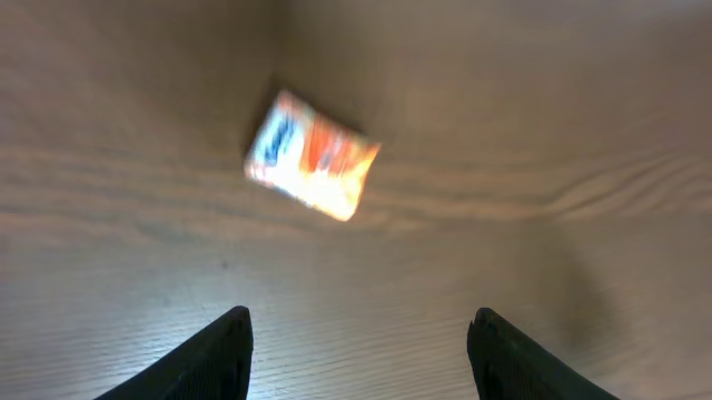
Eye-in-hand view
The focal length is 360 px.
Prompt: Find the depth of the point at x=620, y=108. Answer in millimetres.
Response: It's 382 mm away.

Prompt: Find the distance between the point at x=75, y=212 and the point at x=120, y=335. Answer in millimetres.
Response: Roughly 75 mm in a straight line.

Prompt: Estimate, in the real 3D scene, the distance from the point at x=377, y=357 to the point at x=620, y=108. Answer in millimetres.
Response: Estimated: 360 mm.

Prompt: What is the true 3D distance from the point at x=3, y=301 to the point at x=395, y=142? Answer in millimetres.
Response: Roughly 253 mm in a straight line.

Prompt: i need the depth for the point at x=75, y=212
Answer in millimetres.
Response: That's 201 mm.

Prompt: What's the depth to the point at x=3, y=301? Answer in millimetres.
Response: Maybe 190 mm.

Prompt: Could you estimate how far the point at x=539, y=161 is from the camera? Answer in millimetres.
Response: 337 mm, roughly.

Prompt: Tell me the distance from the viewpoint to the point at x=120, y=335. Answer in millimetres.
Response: Roughly 210 mm.

